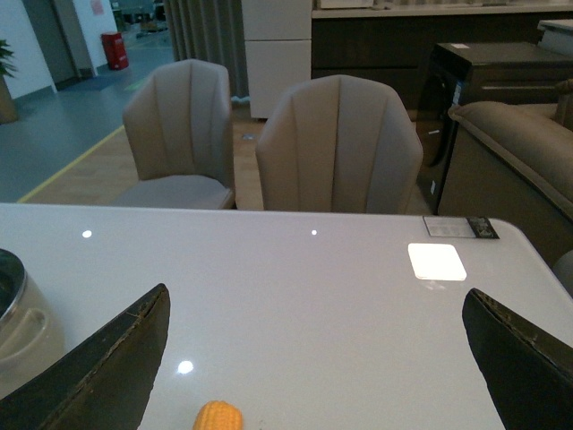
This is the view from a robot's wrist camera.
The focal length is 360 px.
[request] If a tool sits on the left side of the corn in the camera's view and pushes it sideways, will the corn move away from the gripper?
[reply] No
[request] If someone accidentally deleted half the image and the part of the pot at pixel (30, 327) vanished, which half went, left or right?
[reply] Left
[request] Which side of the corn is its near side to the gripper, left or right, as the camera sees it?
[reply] Right
